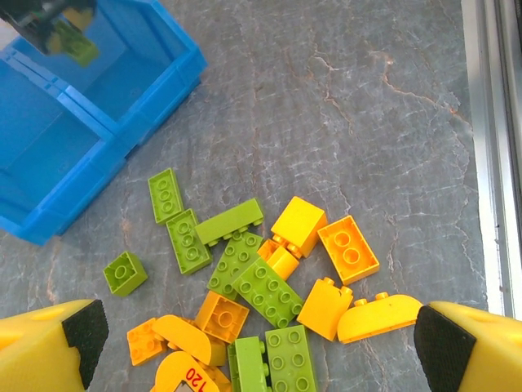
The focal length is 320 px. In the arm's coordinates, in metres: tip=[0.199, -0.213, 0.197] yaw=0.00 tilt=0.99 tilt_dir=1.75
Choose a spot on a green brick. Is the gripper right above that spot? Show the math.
Green brick: pixel (218, 228)
Going straight down, the gripper lands at: (331, 354)
Gap right in the picture: about -0.089 m
Gap up in the picture: about 0.108 m
Picture right, in the arm's axes = (cos(yaw), sin(yaw)) = (cos(0.00), sin(0.00)) = (1.000, 0.000)
Picture up, in the arm's axes = (-sin(yaw), cos(yaw)) = (0.000, 1.000)
Move = gap right * picture right + gap up * picture up = -0.089 * (1.000, 0.000) + 0.108 * (0.000, 1.000) = (-0.089, 0.108) m
New position = tip + move = (0.199, -0.213) + (-0.089, 0.108) = (0.110, -0.105) m
Length of the move = sqrt((-0.089)^2 + 0.108^2) = 0.140 m
Lined up (within 0.02 m)? 0.140 >= 0.02, so no
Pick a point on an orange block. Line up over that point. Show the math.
Orange block: pixel (354, 260)
Going straight down, the gripper lands at: (331, 354)
Gap right in the picture: about 0.028 m
Gap up in the picture: about 0.067 m
Picture right, in the arm's axes = (cos(yaw), sin(yaw)) = (cos(0.00), sin(0.00)) = (1.000, 0.000)
Picture up, in the arm's axes = (-sin(yaw), cos(yaw)) = (0.000, 1.000)
Move = gap right * picture right + gap up * picture up = 0.028 * (1.000, 0.000) + 0.067 * (0.000, 1.000) = (0.028, 0.067) m
New position = tip + move = (0.199, -0.213) + (0.028, 0.067) = (0.227, -0.146) m
Length of the move = sqrt(0.028^2 + 0.067^2) = 0.073 m
Lined up to begin with (within 0.02 m)? 0.073 >= 0.02, so no
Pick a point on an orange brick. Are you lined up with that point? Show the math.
Orange brick: pixel (220, 318)
Going straight down, the gripper lands at: (331, 354)
Gap right in the picture: about -0.086 m
Gap up in the picture: about 0.028 m
Picture right, in the arm's axes = (cos(yaw), sin(yaw)) = (cos(0.00), sin(0.00)) = (1.000, 0.000)
Picture up, in the arm's axes = (-sin(yaw), cos(yaw)) = (0.000, 1.000)
Move = gap right * picture right + gap up * picture up = -0.086 * (1.000, 0.000) + 0.028 * (0.000, 1.000) = (-0.086, 0.028) m
New position = tip + move = (0.199, -0.213) + (-0.086, 0.028) = (0.113, -0.185) m
Length of the move = sqrt((-0.086)^2 + 0.028^2) = 0.090 m
Lined up (within 0.02 m)? 0.090 >= 0.02, so no
